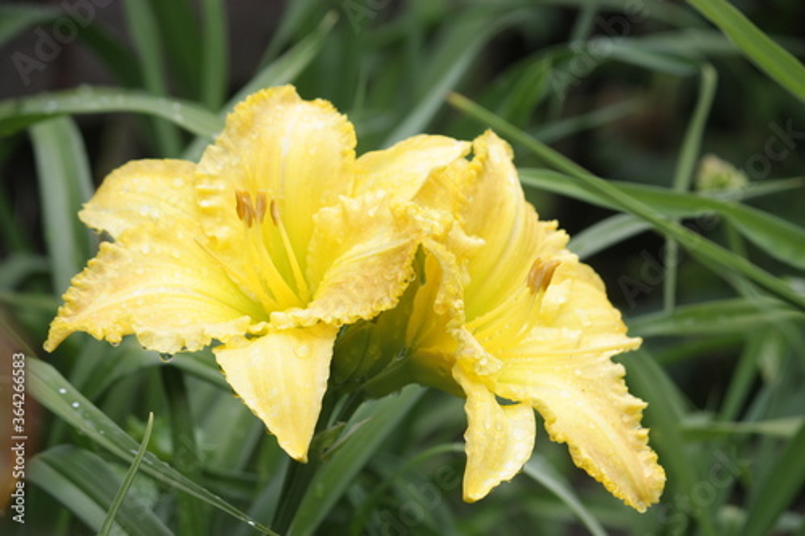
Sanity check: how long is the yellow daylily flower at column 255, row 251 really? Report lengths in centimeters. -> 14.4 centimeters.
How wide is the pale yellow petal at column 578, row 379, for grasping purposes? Report lengths in centimeters. -> 4.0 centimeters.
